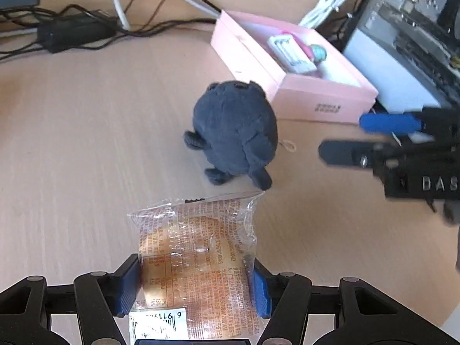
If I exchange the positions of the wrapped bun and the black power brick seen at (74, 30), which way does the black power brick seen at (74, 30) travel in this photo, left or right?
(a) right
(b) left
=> a
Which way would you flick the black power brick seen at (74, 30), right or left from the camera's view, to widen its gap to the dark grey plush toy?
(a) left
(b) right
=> a
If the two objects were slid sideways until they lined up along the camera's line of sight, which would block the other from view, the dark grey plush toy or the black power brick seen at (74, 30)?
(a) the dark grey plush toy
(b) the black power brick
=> a
